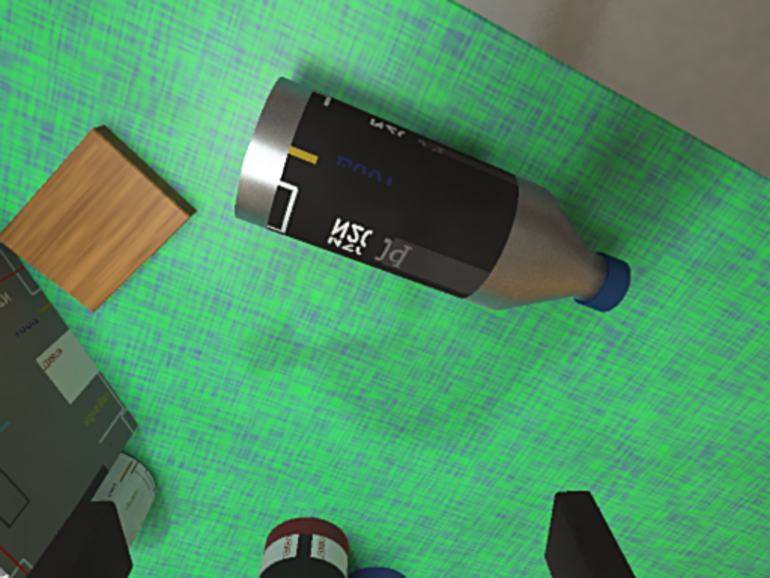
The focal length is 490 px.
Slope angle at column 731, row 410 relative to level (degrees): 0
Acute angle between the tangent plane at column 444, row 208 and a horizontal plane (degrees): 21
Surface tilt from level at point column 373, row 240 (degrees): 22
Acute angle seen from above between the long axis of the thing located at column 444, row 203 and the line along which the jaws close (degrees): 22
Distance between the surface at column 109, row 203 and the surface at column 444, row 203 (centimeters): 17.5
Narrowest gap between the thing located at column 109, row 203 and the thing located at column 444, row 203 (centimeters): 3.5
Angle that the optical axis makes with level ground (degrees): 65
